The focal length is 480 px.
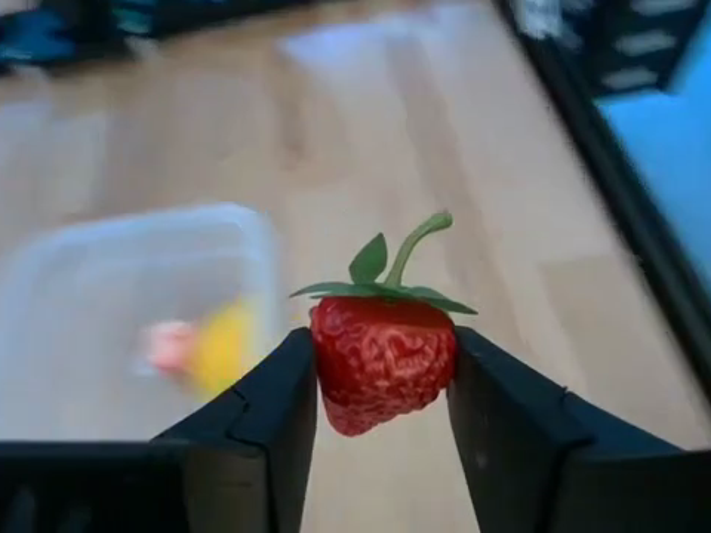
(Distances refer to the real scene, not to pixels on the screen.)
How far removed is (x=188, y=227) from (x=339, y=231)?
0.11m

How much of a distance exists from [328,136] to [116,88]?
0.690 feet

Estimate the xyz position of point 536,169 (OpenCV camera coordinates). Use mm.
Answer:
(113, -61, 303)

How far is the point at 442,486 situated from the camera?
231 millimetres

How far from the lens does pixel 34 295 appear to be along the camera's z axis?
21.0 cm

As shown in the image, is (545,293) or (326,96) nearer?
(545,293)

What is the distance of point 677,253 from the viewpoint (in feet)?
0.87

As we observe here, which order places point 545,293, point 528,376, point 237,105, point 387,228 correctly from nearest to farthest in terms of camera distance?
point 528,376, point 545,293, point 387,228, point 237,105

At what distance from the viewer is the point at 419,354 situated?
0.09m

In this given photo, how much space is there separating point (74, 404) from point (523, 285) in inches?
10.66

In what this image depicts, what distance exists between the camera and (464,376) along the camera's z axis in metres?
0.09

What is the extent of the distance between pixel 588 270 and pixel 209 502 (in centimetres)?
26.8

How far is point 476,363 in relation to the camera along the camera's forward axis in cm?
8.6

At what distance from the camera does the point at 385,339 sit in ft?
0.30

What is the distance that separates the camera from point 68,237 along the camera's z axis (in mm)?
214

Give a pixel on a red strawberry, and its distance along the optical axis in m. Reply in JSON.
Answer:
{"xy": [381, 353], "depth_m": 0.091}

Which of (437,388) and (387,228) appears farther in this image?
(387,228)

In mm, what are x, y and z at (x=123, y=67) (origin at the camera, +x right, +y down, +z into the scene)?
(-208, -179, 423)
